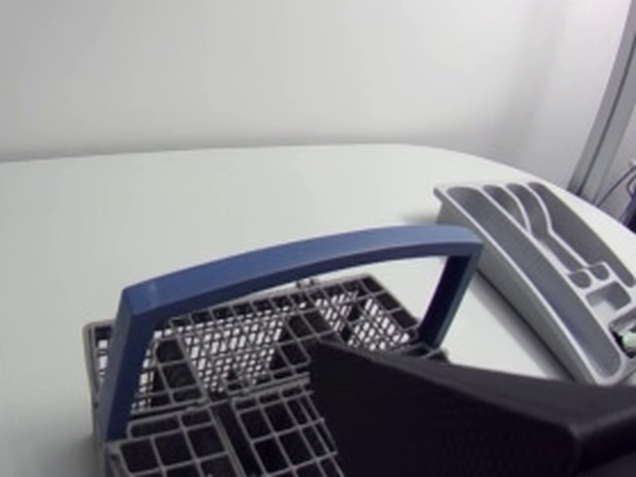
camera-nearest of the spot at [368, 165] and the spot at [142, 119] ... The spot at [142, 119]
distance the spot at [64, 101] to the spot at [178, 78] ... 16 centimeters
closest between the spot at [539, 144] and the spot at [306, 217] ... The spot at [306, 217]
